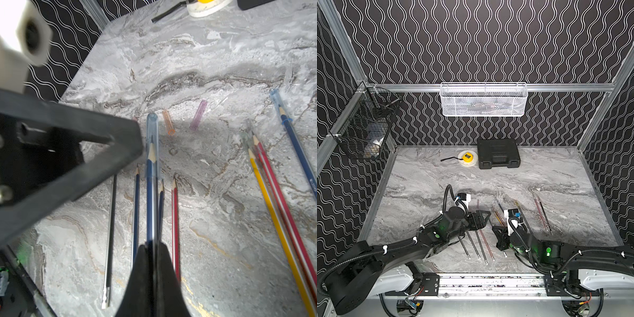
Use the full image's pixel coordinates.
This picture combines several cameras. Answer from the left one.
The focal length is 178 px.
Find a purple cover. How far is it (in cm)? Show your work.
Location: (198, 115)
Opposite edges: (192, 130), (204, 100)
Apparent span = √((204 − 192)² + (130 − 100)²) = 32 px
True span ≈ 4.9 cm
Distance from the camera = focal length × true span ÷ apparent span = 178 × 4.9 ÷ 32 = 27.3 cm
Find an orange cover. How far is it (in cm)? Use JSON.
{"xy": [168, 122], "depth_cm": 29.3}
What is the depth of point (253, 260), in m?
0.16
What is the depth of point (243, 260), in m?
0.17
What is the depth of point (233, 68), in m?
0.28
